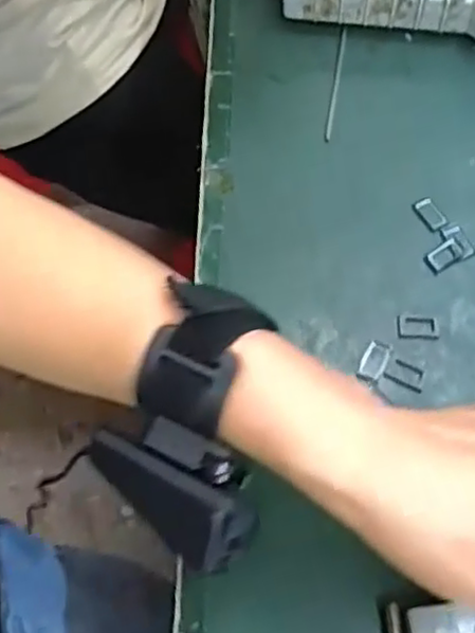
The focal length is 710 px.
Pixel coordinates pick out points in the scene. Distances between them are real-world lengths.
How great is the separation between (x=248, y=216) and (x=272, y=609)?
190 mm

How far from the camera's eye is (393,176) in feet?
1.295

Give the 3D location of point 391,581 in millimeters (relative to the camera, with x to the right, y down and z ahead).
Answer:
(65, 109, 313)

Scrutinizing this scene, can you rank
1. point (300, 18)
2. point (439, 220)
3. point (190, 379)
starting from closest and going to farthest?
point (190, 379) < point (439, 220) < point (300, 18)

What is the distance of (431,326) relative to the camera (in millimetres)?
358

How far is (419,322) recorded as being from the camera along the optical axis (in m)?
0.358

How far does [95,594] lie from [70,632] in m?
0.033

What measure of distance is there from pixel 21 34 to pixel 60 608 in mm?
450

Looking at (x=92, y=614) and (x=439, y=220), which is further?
(x=92, y=614)

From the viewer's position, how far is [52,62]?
61.6 cm

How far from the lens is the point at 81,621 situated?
46.3 centimetres

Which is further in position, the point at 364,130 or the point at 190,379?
the point at 364,130

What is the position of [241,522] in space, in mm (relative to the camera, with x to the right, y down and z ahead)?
(2, 74, 274)

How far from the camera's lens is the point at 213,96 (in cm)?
42.0

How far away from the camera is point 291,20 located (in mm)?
440

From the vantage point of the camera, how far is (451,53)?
17.04 inches

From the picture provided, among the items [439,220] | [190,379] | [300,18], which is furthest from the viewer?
[300,18]

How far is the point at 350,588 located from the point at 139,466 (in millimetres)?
107

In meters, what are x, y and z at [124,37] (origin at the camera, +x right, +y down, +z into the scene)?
(-0.103, -0.252, 0.617)

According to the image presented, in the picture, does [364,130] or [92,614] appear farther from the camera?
[92,614]

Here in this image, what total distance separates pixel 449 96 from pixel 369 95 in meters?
0.050

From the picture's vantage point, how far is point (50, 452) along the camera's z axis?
108.6cm
